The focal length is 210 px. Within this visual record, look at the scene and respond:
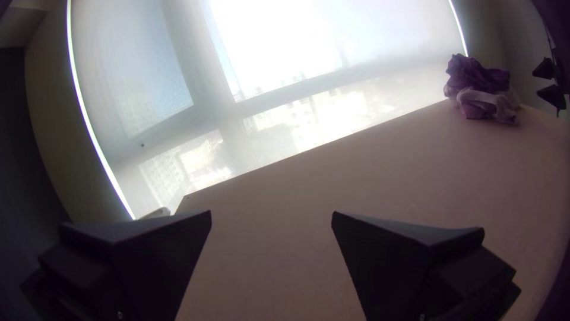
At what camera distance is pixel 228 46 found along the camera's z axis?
59.2 centimetres

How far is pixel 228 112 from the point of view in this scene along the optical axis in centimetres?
66.9

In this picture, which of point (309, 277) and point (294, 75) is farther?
point (294, 75)

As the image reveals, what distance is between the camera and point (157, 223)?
6.6 centimetres

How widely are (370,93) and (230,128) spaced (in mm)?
541

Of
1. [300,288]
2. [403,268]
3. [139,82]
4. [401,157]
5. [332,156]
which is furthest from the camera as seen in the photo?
[139,82]

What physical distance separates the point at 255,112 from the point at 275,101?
0.253 ft

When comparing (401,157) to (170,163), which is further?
(170,163)

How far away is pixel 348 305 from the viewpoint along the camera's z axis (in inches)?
5.69

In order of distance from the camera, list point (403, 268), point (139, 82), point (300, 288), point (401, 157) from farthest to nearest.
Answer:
point (139, 82)
point (401, 157)
point (300, 288)
point (403, 268)

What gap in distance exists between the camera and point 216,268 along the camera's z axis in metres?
0.244

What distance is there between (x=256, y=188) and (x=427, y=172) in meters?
0.326

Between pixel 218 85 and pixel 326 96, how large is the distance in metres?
0.375

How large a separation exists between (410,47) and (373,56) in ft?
0.780

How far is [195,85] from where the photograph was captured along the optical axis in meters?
0.621

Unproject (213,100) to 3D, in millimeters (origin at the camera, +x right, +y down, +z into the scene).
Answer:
(-193, -215, 650)

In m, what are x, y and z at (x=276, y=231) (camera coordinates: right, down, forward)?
(0.008, 0.095, 0.280)

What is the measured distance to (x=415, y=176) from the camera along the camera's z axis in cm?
26.8

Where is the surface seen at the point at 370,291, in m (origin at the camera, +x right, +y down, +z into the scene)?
(0.042, 0.053, 0.066)

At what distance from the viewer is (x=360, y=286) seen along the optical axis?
74 mm

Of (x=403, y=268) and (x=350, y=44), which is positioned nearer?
(x=403, y=268)

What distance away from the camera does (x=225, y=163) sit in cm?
72.1

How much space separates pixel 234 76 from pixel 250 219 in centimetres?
49.6
